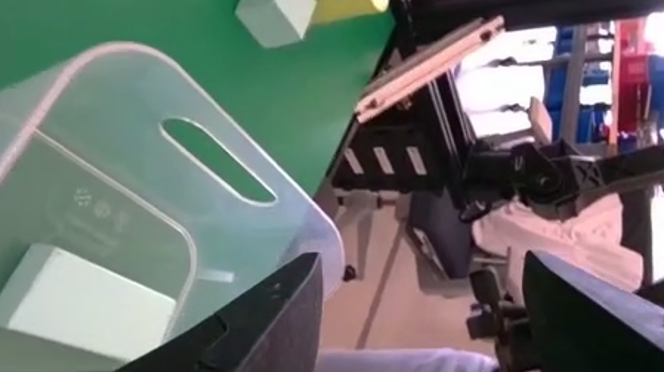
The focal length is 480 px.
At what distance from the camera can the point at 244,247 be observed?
0.23m

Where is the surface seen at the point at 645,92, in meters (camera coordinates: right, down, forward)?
(2.267, -0.681, 3.269)

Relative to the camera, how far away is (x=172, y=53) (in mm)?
243

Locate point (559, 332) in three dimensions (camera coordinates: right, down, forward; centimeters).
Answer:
(4.2, 2.7, 8.4)

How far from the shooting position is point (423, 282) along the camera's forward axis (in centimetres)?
156.2

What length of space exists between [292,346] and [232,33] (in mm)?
232

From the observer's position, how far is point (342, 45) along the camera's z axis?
1.222 feet

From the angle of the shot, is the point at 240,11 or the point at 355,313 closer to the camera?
the point at 240,11

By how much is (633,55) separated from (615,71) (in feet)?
0.72

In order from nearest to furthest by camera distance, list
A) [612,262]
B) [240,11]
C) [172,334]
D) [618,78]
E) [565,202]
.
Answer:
[172,334], [240,11], [565,202], [612,262], [618,78]

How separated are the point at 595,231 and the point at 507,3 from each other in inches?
51.26

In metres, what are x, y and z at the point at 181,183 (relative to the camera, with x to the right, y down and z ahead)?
(-0.063, -0.001, 0.207)

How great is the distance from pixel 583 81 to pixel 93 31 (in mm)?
3960

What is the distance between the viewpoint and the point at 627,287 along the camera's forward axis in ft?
4.30

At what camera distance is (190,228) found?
24.1 cm

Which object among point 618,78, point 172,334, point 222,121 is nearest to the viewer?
point 222,121

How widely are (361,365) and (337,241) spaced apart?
0.55 m

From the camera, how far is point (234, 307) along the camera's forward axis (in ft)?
0.25

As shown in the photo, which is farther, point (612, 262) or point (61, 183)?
point (612, 262)

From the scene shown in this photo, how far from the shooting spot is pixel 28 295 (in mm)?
166

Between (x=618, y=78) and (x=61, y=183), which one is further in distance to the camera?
(x=618, y=78)

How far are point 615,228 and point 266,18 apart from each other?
1512 millimetres

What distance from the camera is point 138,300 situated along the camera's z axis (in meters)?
0.20
